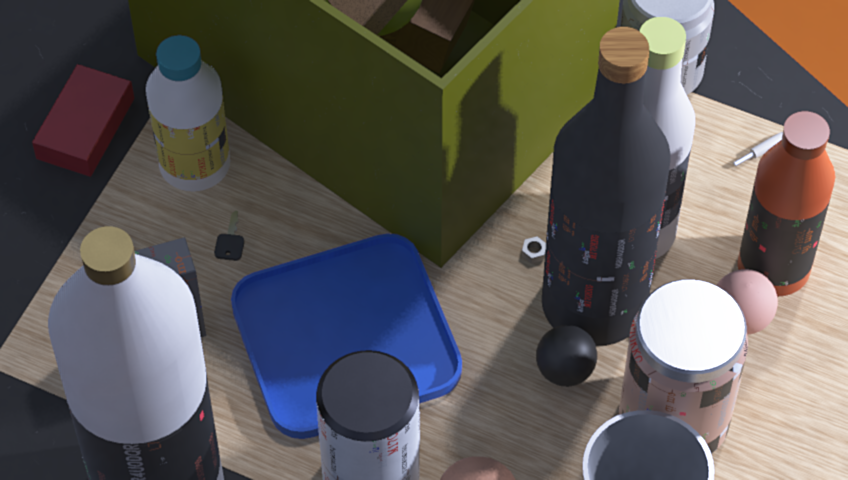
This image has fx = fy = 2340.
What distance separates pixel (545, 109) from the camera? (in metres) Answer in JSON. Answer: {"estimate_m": 1.67}
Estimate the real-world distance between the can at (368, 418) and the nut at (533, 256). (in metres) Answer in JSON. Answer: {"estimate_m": 0.25}
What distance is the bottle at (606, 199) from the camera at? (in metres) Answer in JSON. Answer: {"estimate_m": 1.49}
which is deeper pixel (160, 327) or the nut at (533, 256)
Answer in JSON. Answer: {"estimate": "nut at (533, 256)"}
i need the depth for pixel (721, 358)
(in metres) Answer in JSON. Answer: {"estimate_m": 1.50}
